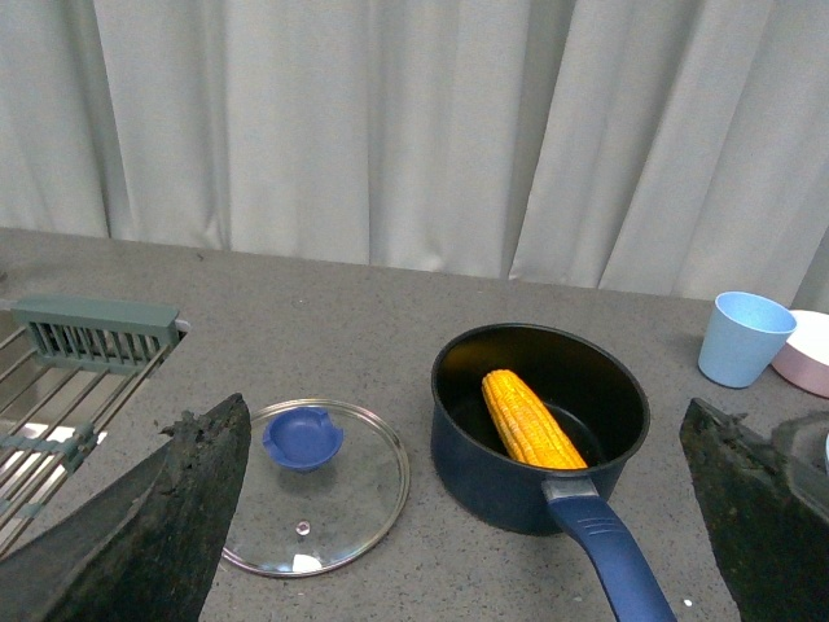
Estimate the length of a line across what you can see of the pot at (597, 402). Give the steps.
Physical span ≈ 13.2 cm
Edges: (448, 489), (622, 467)
Span in the image = √((622 − 448)² + (489 − 467)²) = 175 px
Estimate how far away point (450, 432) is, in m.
0.378
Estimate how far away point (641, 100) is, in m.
0.591
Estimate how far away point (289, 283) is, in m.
0.687
